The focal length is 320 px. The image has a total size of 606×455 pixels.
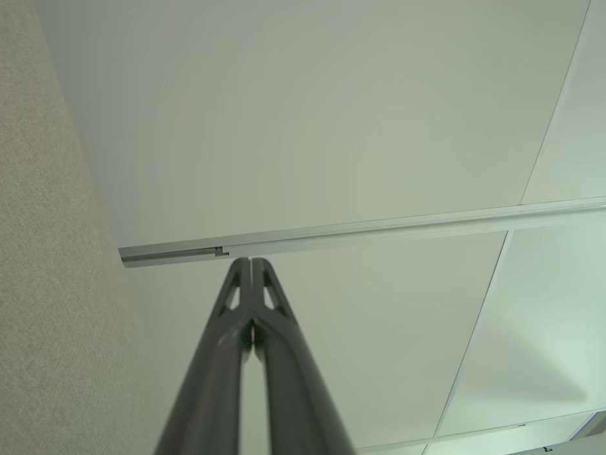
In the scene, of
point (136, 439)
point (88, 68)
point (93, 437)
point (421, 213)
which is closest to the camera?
point (93, 437)

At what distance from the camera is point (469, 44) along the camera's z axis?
65.7 centimetres

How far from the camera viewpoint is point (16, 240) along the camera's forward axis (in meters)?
0.199

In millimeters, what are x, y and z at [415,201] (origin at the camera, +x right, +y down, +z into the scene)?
(266, -61, 810)

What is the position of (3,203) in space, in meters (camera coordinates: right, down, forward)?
(-0.207, -0.018, 0.192)

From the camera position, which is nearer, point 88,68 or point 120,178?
point 88,68

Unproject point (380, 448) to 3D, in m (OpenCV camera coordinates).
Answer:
(0.341, 0.965, 1.376)

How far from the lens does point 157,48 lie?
539 mm

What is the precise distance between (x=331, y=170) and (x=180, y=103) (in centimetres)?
34.2

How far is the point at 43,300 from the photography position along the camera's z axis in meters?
0.217

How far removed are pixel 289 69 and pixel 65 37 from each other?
39.2 cm

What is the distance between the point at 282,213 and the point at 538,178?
630mm

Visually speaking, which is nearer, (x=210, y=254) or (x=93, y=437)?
(x=93, y=437)

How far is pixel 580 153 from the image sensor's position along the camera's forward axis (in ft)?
2.732

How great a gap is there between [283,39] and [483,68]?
40.4 centimetres

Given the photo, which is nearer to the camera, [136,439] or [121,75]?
[136,439]

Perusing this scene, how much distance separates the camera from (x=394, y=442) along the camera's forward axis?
1.367 metres

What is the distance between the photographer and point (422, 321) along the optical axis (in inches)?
40.40

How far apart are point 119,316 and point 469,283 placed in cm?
94.7

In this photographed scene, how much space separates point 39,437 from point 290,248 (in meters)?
0.647

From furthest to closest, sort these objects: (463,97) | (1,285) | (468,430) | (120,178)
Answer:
1. (468,430)
2. (463,97)
3. (120,178)
4. (1,285)

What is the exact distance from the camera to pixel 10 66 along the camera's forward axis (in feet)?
0.734

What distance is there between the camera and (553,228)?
37.07 inches
